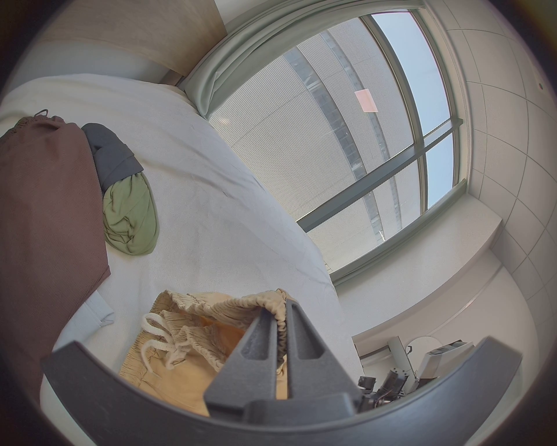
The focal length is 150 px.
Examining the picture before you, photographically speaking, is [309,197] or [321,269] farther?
[309,197]

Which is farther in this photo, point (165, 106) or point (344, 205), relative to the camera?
point (344, 205)

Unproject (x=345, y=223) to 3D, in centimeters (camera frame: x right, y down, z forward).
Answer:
(74.5, 0.6, 157.1)

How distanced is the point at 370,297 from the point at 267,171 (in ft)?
6.202

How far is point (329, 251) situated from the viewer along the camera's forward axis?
1.796 m

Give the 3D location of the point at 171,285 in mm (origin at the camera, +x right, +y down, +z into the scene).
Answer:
(-176, 104, 205)

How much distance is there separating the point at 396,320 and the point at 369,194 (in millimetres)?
1717

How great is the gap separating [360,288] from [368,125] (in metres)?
1.867

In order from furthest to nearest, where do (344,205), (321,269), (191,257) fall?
(344,205) → (321,269) → (191,257)

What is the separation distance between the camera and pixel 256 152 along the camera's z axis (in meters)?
1.134

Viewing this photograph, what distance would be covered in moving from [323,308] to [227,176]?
830 mm

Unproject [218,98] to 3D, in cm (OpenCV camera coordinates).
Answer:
(-38.8, -80.4, 75.6)

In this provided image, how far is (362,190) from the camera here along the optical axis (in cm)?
132.2

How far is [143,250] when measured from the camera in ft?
0.606

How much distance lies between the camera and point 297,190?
1.398m

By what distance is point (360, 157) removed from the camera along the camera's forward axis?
125.9cm

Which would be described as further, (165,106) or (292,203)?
(292,203)

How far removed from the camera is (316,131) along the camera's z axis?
108.9 cm

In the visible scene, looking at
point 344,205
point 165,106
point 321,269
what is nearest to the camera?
point 165,106

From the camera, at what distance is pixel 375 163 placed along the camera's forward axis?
1.308 m

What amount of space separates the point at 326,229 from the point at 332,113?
44.19 inches

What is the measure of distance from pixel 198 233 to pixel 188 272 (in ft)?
0.336

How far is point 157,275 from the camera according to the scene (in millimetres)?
191
